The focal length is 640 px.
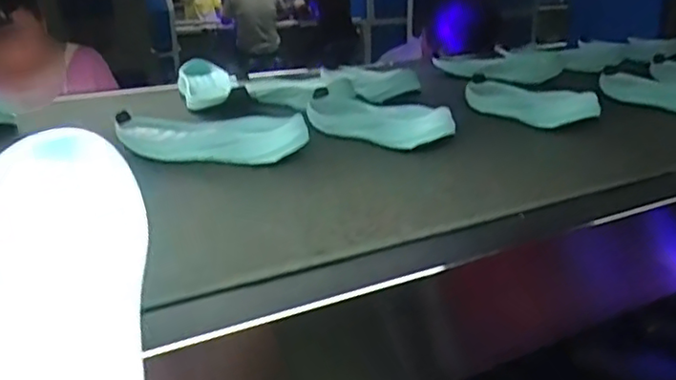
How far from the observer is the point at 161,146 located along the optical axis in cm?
67.7

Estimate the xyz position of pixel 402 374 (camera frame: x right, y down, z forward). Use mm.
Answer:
(83, 239, 822)

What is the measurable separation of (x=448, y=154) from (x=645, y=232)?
51.8 cm

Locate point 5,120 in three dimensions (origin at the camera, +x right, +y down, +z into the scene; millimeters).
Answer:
(-414, -86, 791)

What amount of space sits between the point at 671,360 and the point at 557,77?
50.7 cm

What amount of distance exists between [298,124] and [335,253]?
0.247 meters

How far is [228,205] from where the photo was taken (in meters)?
0.559

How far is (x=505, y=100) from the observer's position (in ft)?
2.785

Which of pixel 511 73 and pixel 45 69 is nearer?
pixel 511 73

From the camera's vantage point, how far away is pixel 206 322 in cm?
40.7

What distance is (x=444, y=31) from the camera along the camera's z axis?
5.374 feet

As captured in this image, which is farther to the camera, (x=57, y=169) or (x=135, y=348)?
(x=57, y=169)

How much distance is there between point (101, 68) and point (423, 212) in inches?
50.37

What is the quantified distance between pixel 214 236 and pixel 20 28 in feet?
3.530

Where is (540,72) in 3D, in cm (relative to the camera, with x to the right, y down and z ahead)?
(37.0, -21.5, 116.0)

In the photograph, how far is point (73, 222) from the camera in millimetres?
271

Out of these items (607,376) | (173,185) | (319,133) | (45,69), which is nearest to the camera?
(173,185)

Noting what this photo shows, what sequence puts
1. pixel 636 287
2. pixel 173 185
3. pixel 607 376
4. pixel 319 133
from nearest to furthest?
1. pixel 173 185
2. pixel 319 133
3. pixel 607 376
4. pixel 636 287

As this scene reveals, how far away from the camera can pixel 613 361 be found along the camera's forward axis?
102.8 centimetres

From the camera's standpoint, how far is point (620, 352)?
104.1cm

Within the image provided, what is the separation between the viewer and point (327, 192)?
0.571m

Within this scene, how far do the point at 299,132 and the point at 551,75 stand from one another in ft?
2.088

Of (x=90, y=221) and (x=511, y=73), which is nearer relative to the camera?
(x=90, y=221)
